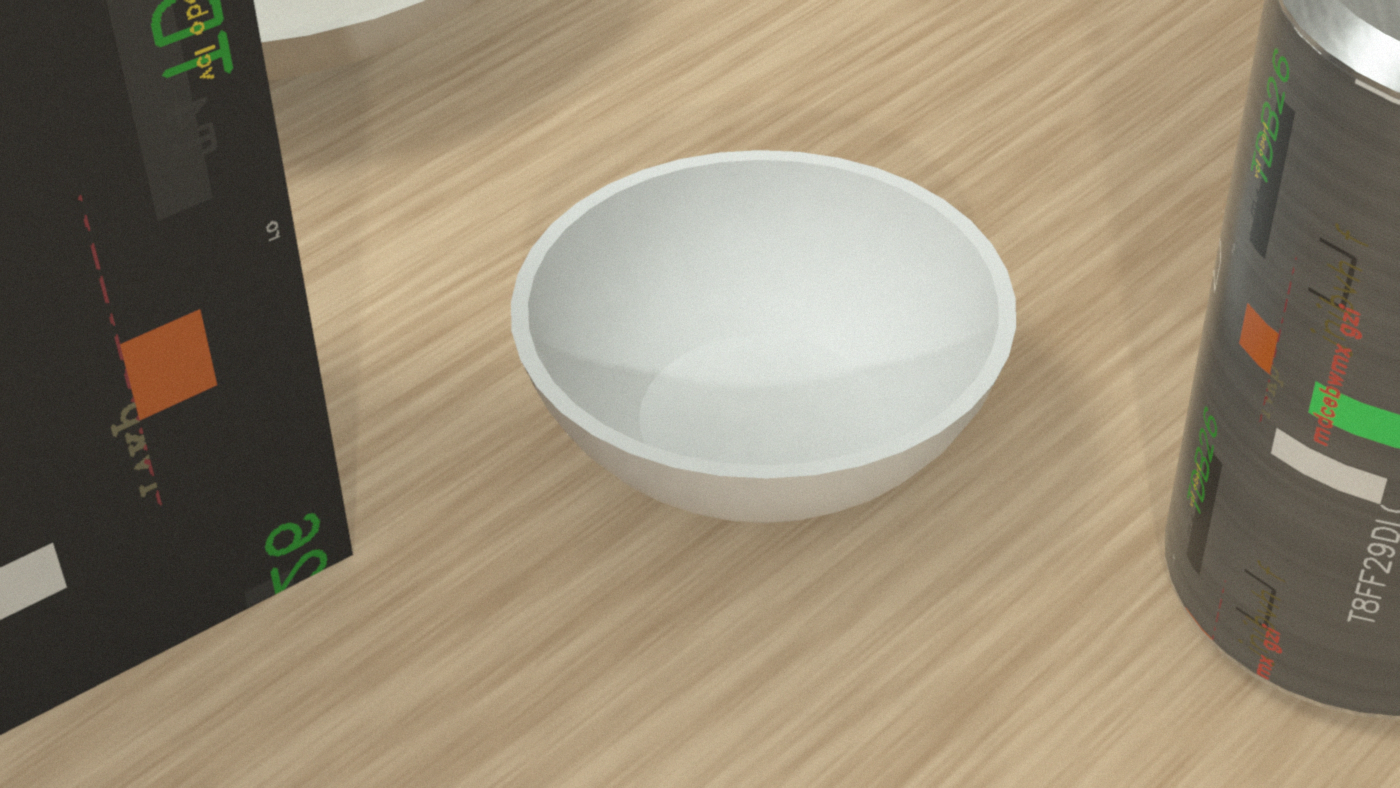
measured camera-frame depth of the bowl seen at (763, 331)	415mm
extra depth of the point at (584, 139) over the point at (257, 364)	129mm
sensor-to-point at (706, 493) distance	354mm
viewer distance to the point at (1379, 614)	329mm
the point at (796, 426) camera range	396mm
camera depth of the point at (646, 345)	408mm
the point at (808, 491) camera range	352mm
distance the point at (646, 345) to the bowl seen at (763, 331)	23mm
